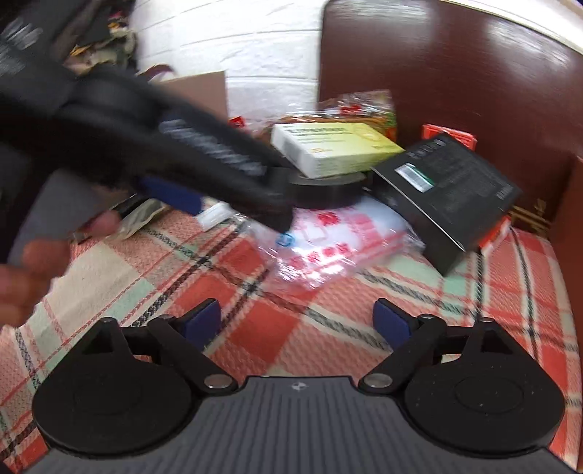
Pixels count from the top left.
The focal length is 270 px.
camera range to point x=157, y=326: 8.0 centimetres.
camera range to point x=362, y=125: 28.4 centimetres.
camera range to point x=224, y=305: 16.5 centimetres.
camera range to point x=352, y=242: 18.4 centimetres.
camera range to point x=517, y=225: 26.1 centimetres.
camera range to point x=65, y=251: 8.1 centimetres.
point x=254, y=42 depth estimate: 34.7 centimetres.
